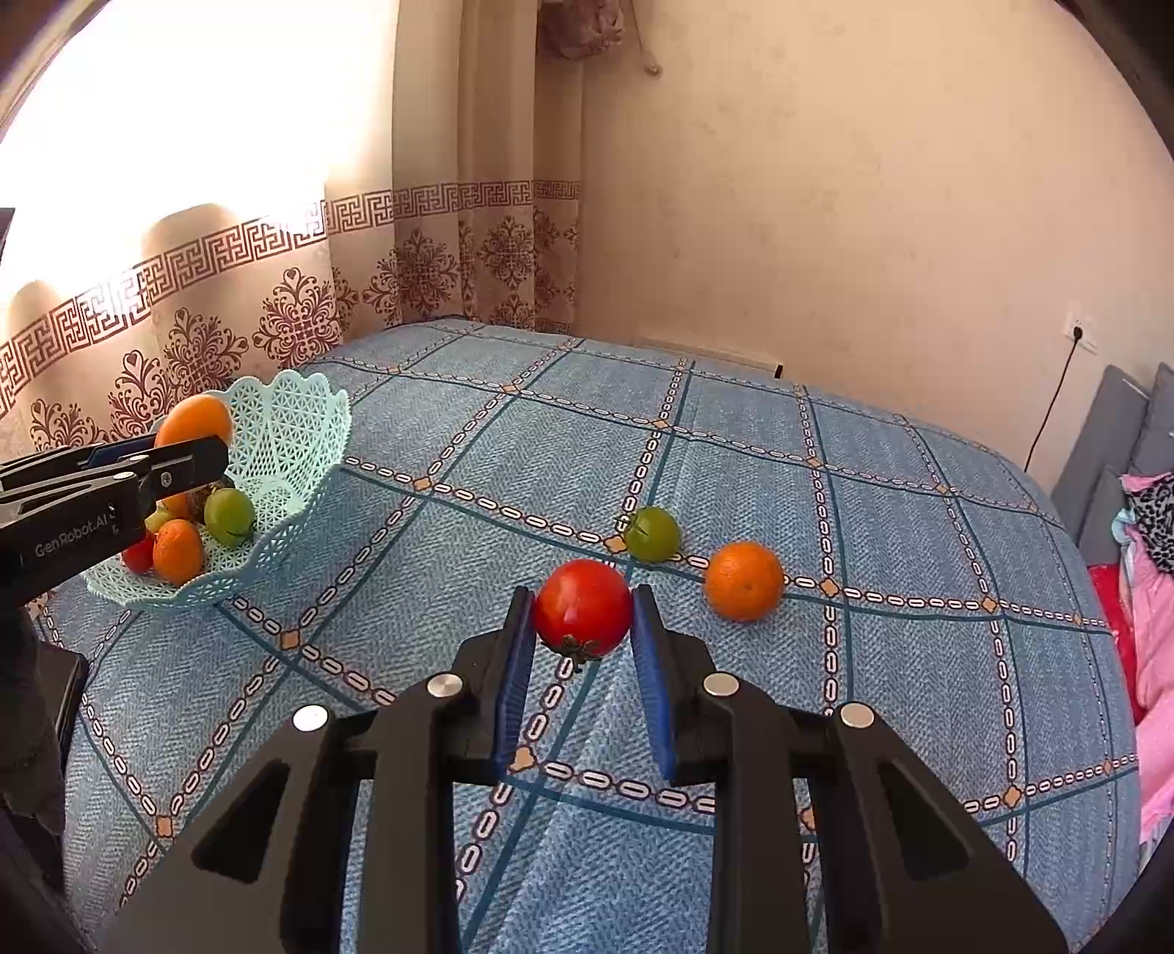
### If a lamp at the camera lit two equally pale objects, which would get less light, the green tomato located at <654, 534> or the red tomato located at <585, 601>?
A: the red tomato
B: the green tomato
B

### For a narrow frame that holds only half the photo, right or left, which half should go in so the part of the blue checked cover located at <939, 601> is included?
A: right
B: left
A

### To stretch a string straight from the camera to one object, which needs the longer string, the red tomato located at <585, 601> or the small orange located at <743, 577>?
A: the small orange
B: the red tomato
A

